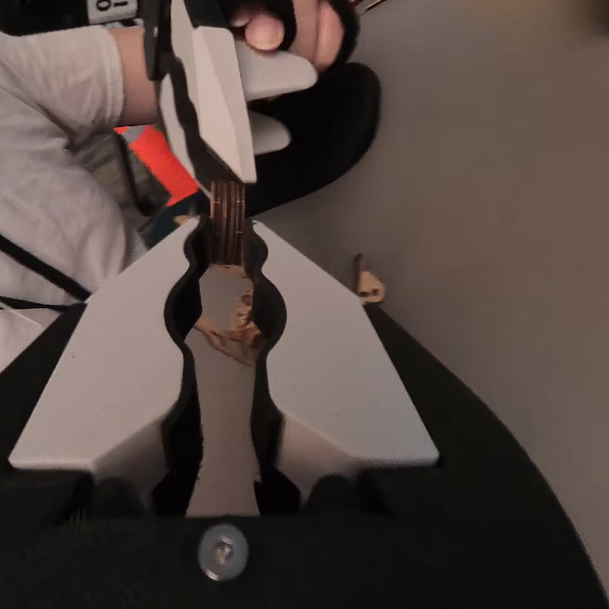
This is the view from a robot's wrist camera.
In terms of distance to the camera, between point [0, 52] and point [186, 457] the larger belongs to point [0, 52].
In terms of distance to the camera, between point [128, 171] and point [607, 220] the larger belongs to point [128, 171].
In terms of distance to the camera, between point [574, 84] and point [52, 426] the larger belongs to point [574, 84].
The segment joining point [0, 52] and point [574, 84] has a length of 16.7 in.
Point [49, 283] sits 12.9 in from the camera.
The distance from point [49, 283] to point [186, 457] is 7.4 in.
The direct distance between point [607, 220] and point [52, 426] works out to 8.5 in.
